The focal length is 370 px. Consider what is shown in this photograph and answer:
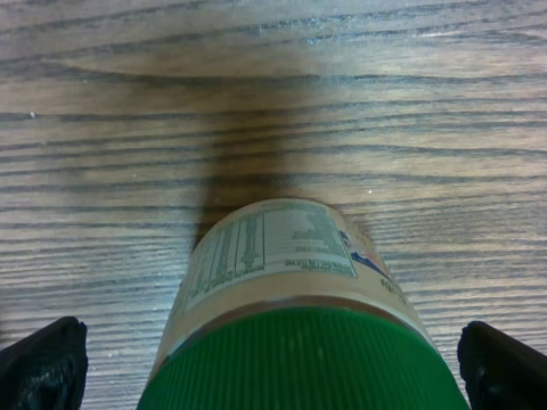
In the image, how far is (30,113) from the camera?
0.11 m

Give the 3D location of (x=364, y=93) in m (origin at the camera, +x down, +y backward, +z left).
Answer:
(-0.034, -0.113, -0.028)

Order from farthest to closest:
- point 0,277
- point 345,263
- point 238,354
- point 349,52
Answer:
point 0,277
point 349,52
point 345,263
point 238,354

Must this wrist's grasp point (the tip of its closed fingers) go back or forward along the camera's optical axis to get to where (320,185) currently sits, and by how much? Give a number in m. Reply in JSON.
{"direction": "forward", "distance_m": 0.028}

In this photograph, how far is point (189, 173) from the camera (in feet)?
0.39

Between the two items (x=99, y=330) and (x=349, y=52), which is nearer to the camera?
(x=349, y=52)

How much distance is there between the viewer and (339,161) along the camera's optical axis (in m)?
0.12

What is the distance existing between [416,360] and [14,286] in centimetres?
13.5

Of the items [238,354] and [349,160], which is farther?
[349,160]

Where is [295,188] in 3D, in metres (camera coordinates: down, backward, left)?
(-0.006, -0.123, -0.008)

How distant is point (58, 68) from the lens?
108mm

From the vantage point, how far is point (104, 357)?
0.471 feet

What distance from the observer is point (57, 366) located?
8.4cm

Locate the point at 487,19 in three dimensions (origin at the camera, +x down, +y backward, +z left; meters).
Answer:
(-0.055, -0.107, -0.064)

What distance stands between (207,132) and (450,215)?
0.09 meters

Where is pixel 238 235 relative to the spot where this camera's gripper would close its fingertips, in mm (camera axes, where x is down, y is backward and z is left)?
(-26, -5, 12)

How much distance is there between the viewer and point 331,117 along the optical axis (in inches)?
4.55

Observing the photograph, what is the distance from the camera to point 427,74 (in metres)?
0.11

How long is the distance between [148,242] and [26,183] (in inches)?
1.65

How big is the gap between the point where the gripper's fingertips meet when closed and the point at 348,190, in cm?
5.4

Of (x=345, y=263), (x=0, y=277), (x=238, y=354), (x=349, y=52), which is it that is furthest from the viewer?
(x=0, y=277)

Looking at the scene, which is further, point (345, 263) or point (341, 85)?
point (341, 85)

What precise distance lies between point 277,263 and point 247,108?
5.5cm

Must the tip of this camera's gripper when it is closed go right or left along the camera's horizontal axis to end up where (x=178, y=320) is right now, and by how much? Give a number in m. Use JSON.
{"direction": "left", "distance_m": 0.023}

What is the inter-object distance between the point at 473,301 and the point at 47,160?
16.0 centimetres

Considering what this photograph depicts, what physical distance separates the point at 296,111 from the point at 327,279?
6.0 centimetres

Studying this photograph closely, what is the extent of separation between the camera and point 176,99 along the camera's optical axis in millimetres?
112
